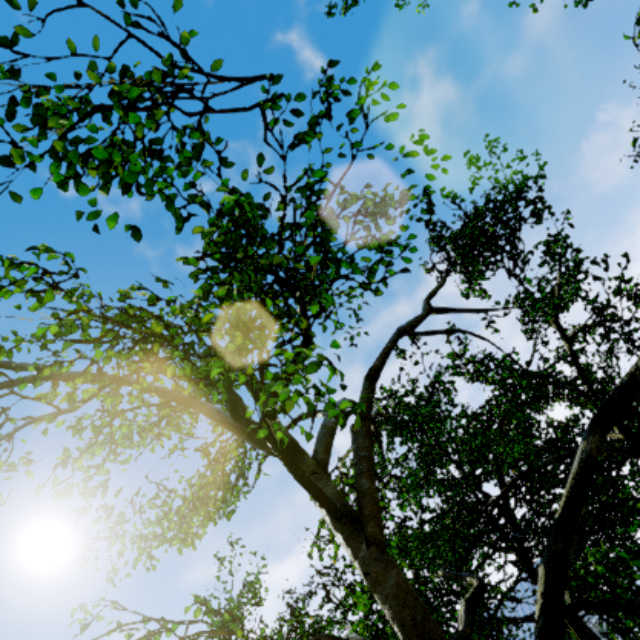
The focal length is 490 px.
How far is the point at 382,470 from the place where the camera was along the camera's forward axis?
8920 mm

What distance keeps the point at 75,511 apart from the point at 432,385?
43.9ft

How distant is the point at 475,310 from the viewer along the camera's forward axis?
31.4 ft

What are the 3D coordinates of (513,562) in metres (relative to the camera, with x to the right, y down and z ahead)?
(2.42, 3.00, 6.61)

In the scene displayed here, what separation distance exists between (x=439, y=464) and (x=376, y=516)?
16232 millimetres

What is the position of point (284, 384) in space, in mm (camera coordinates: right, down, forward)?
(-299, 514, 4148)

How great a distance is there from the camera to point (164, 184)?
12.1ft

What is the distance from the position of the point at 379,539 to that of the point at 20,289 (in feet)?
14.1

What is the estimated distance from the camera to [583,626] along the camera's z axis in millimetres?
18870

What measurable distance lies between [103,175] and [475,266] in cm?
930

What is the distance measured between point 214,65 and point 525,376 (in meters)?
9.68

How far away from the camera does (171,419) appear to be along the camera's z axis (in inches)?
348

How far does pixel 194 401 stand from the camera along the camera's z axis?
7276mm

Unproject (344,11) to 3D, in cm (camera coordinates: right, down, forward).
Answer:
(127, -1585, 2387)

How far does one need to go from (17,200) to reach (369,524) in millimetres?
4570

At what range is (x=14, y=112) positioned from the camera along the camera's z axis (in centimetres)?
290

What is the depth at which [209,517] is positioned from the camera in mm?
8654

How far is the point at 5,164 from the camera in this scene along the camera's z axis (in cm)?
305
